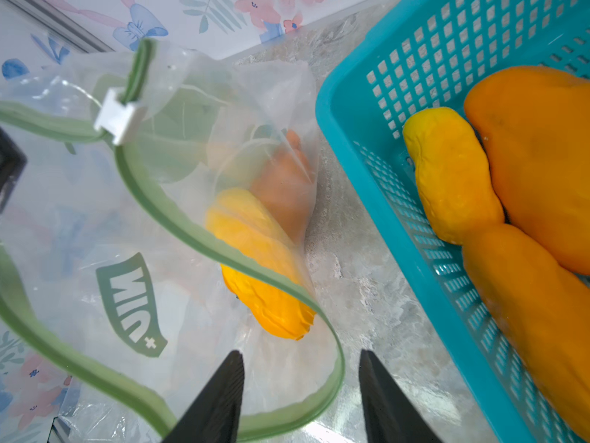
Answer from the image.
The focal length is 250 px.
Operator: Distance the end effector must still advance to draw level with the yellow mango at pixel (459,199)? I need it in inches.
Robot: 5 in
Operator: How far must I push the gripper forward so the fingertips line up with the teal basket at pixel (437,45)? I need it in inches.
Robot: 7 in
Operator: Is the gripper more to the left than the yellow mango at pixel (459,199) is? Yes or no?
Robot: yes
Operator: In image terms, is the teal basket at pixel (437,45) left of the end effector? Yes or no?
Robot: no
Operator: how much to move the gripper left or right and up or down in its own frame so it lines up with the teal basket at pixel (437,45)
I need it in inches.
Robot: right by 4 in, then up by 5 in
